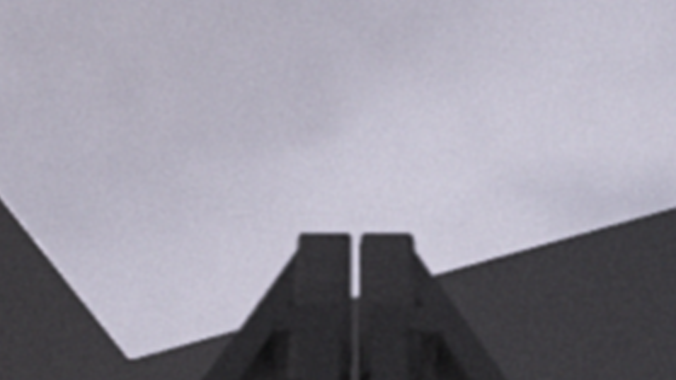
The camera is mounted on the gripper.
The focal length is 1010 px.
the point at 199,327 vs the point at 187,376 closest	the point at 199,327
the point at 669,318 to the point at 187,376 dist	0.119 m
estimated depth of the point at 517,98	0.131 m
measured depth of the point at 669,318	0.252 m
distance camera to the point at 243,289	0.154 m
